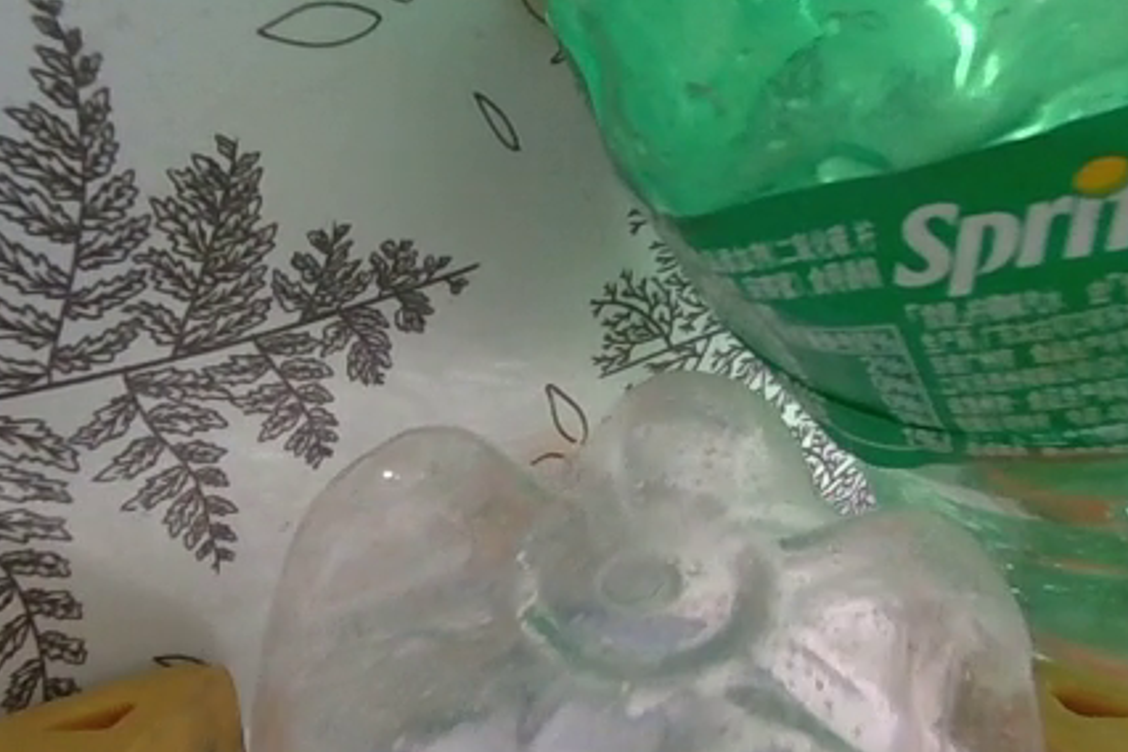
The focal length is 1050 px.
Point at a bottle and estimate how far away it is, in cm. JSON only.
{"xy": [636, 703], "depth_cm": 7.1}
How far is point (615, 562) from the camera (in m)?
0.078
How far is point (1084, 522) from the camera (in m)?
0.080
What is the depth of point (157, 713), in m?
0.080
